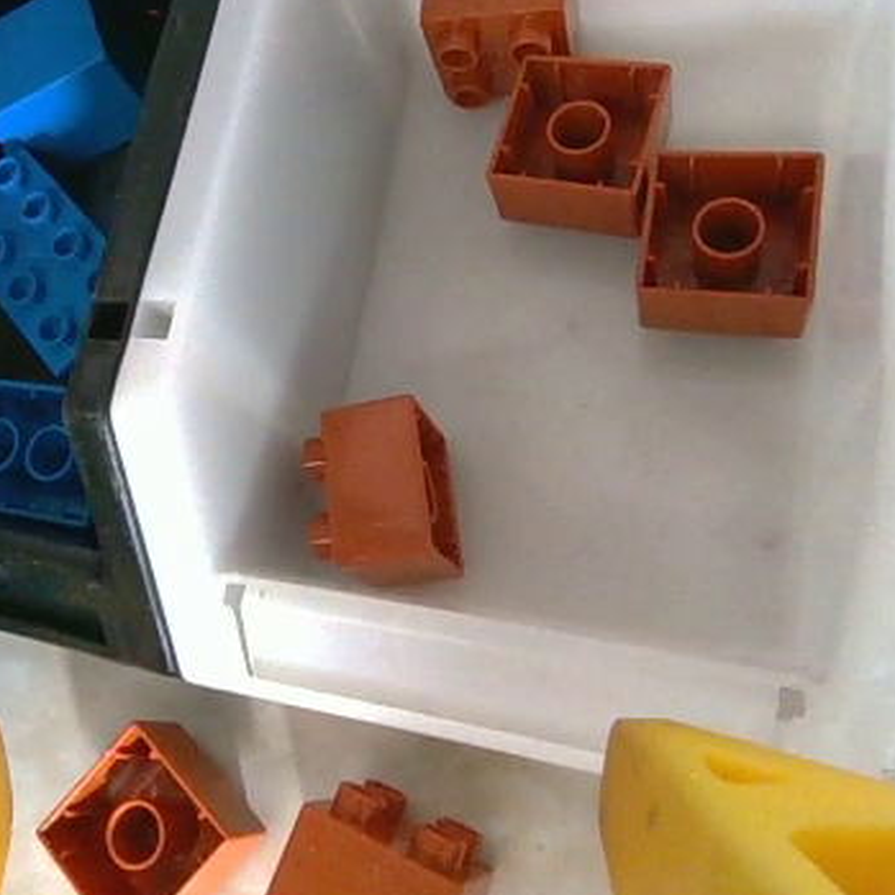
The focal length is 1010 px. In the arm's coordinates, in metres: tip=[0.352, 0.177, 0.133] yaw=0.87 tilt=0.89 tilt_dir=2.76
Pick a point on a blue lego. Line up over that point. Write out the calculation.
Blue lego: at (39, 78)
Spot straight below the gripper: (529, 782)
Gap right in the picture ≈ -0.102 m
Gap up in the picture ≈ 0.169 m
Picture right, in the arm's axes = (cos(yaw), sin(yaw)) = (cos(0.87), sin(0.87)) = (0.645, 0.764)
Picture up, in the arm's axes = (-sin(yaw), cos(yaw)) = (-0.764, 0.645)
Move = gap right × picture right + gap up × picture up = -0.102 × (0.645, 0.764) + 0.169 × (-0.764, 0.645) = (-0.195, 0.031) m
Target = tip + move = (0.352, 0.177) + (-0.195, 0.031) = (0.157, 0.208) m
Distance to move = √((-0.195)² + 0.031²) = 0.197 m
Already lined up (within 0.02 m)? 0.197 ≥ 0.02, so no
